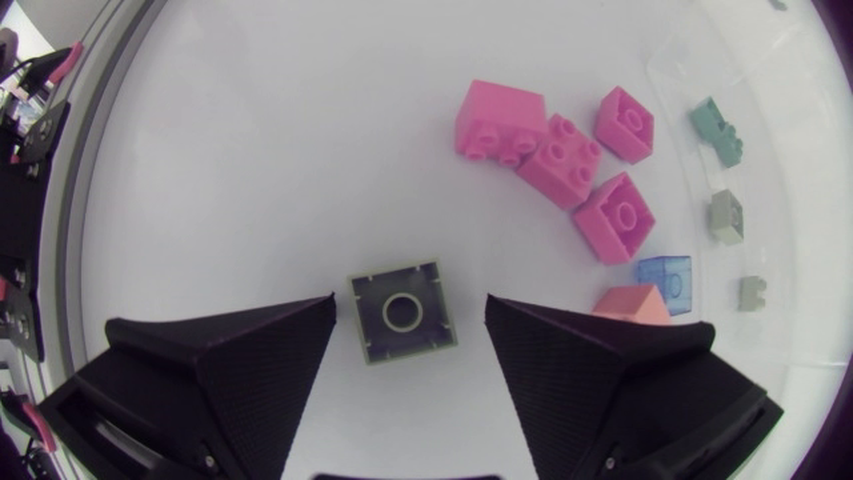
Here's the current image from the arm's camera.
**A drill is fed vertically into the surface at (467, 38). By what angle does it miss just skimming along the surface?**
about 90 degrees

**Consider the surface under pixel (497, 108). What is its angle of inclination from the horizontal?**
about 1 degree

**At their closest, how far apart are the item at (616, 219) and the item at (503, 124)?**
about 33 millimetres

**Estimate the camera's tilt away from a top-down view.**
about 12 degrees

